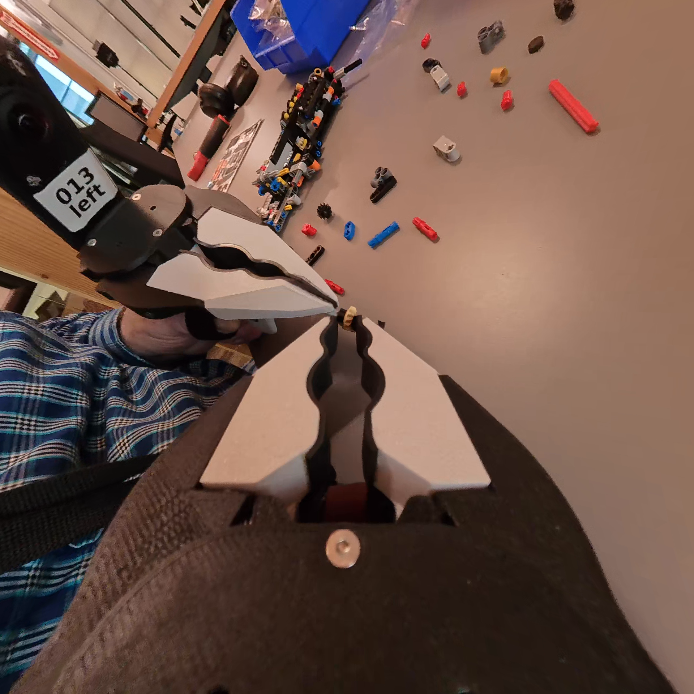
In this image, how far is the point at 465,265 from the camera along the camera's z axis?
0.160 metres

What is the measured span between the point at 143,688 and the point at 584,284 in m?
0.166

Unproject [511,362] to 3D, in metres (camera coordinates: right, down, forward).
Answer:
(0.073, 0.007, 0.129)

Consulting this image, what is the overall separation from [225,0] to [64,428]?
208.3 cm

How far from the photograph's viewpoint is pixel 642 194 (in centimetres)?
11.9

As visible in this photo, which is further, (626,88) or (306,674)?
(626,88)

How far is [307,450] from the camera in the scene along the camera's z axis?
70 millimetres

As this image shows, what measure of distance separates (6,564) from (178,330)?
152mm

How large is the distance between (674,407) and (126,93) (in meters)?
5.774

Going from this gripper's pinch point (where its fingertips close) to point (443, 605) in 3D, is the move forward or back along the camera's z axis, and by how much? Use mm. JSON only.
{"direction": "back", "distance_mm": 109}

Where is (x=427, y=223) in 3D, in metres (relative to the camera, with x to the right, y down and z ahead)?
(0.052, -0.080, 0.189)

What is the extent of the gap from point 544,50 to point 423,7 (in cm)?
19.9

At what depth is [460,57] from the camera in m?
0.224

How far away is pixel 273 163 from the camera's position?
0.320 meters

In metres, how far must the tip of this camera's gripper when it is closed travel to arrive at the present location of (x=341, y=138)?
0.254

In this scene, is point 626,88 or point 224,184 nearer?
point 626,88

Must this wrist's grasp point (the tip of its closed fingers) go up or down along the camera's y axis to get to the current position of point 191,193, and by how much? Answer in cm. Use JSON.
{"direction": "up", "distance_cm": 8.4}

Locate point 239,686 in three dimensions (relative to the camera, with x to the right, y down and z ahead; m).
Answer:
(-0.013, 0.043, 0.036)

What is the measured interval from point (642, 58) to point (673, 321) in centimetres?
13.5

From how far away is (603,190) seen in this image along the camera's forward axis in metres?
0.129

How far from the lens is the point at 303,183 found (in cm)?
32.5

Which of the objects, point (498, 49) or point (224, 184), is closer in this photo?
point (498, 49)

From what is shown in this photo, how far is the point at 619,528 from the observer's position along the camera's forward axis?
0.303ft

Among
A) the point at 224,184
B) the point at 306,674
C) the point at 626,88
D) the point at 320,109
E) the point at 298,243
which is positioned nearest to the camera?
the point at 306,674

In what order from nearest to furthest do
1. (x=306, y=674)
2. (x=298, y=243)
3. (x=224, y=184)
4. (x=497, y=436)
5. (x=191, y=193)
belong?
(x=306, y=674), (x=497, y=436), (x=191, y=193), (x=298, y=243), (x=224, y=184)

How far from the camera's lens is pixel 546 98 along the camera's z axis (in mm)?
163

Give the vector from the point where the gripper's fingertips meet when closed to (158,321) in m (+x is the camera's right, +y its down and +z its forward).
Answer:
(-0.141, -0.004, 0.064)
